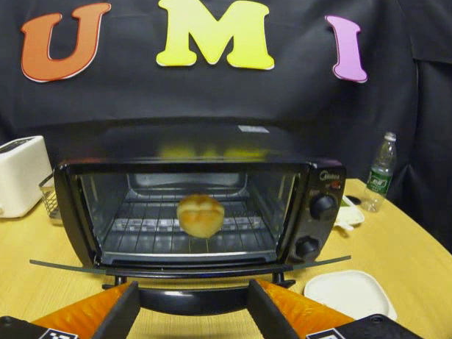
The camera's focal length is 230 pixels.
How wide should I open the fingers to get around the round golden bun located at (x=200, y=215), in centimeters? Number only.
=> 6.3
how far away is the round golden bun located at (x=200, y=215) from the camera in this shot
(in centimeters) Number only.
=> 30.2
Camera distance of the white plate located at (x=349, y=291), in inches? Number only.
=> 9.8
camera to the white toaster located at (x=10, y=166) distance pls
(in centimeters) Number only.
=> 35.5
